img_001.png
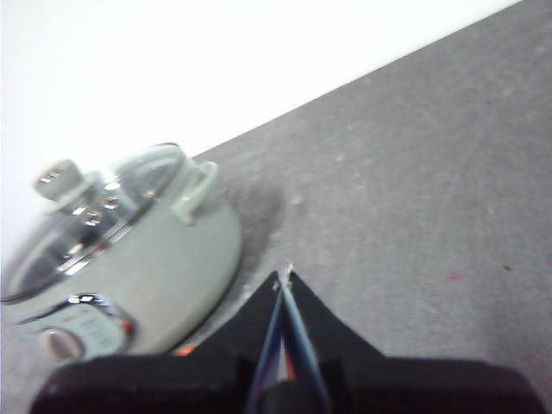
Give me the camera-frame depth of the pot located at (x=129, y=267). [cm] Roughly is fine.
33
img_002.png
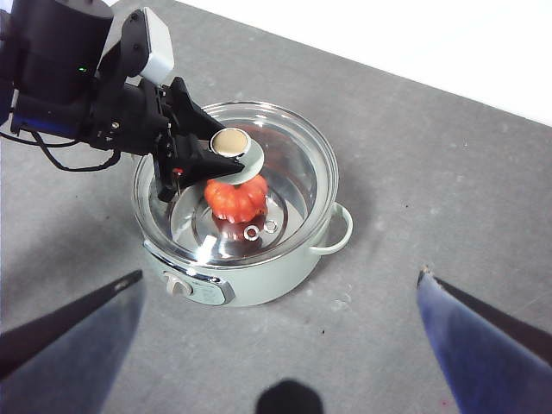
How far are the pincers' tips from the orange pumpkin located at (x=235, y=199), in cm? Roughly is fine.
35
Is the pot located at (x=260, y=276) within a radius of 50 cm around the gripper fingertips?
yes
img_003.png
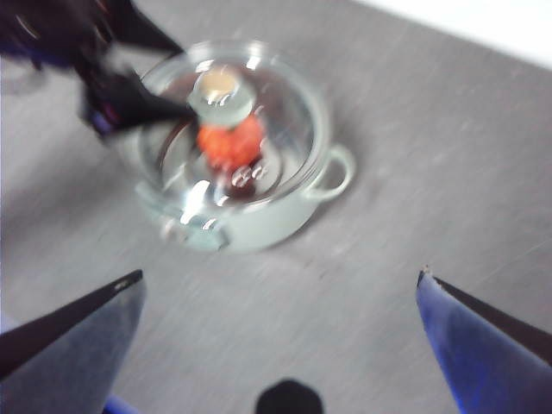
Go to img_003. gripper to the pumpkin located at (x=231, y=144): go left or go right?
left
